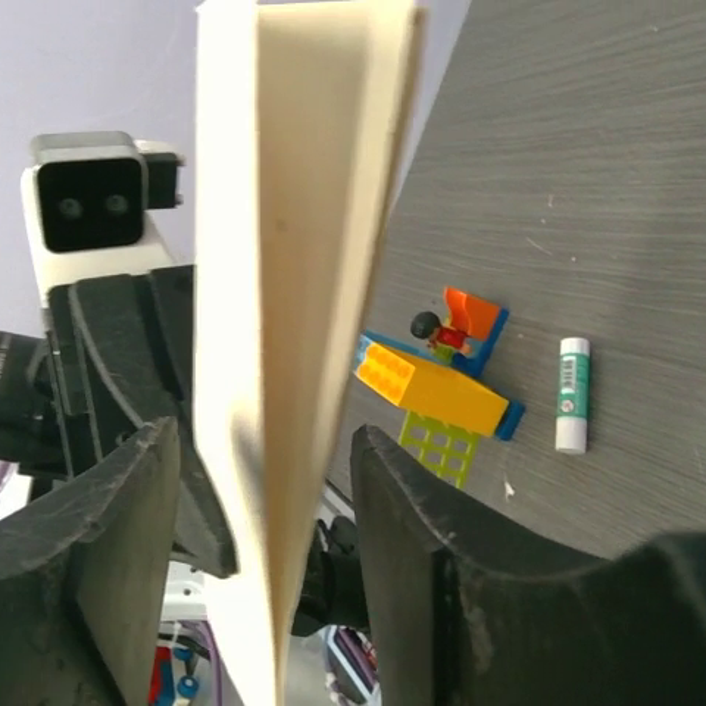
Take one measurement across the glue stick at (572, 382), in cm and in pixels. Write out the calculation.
Physical size ≈ 8.4 cm
Endpoints: (570, 453), (574, 337)
Apparent size = √((574 - 570)² + (453 - 337)²) = 116 px
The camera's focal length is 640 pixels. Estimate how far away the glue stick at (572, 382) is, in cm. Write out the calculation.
Distance from the camera = focal length × physical size / apparent size = 640 × 8.4 / 116 = 46.3 cm
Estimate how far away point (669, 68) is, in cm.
46.5
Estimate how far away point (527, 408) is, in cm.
50.0
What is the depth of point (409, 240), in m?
0.710
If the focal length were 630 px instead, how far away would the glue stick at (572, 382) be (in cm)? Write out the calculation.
Distance from the camera = focal length × physical size / apparent size = 630 × 8.4 / 116 = 45.6 cm
